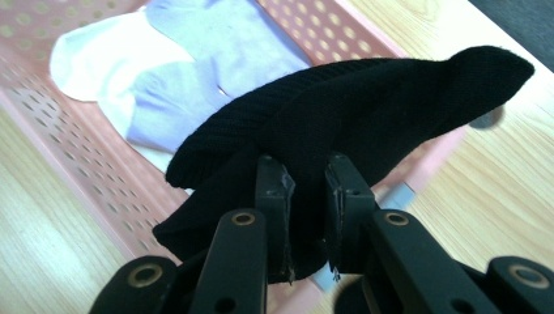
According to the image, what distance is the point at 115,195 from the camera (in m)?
0.193

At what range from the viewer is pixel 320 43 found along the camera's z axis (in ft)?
0.792

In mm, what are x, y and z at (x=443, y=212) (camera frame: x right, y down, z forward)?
(148, 50, 251)

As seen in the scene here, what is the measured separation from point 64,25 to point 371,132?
0.273 meters

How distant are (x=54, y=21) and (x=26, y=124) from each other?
120 mm

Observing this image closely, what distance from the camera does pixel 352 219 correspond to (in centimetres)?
7.5

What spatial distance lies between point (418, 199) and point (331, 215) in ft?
0.663

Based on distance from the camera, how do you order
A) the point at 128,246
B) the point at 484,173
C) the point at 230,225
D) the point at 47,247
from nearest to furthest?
the point at 230,225
the point at 128,246
the point at 47,247
the point at 484,173

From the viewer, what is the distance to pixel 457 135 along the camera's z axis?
0.177m

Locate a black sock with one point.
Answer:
(366, 110)

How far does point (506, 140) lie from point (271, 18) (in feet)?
0.823

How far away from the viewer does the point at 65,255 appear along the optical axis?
23.2 centimetres

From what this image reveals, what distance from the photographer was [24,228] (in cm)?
23.6

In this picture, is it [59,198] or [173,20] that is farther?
[173,20]

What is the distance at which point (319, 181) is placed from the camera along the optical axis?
93mm

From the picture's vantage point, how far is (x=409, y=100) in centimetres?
12.1

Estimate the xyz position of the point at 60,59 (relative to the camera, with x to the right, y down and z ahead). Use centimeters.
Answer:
(-18.9, -8.5, 24.7)

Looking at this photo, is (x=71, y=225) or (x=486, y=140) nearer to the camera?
(x=71, y=225)
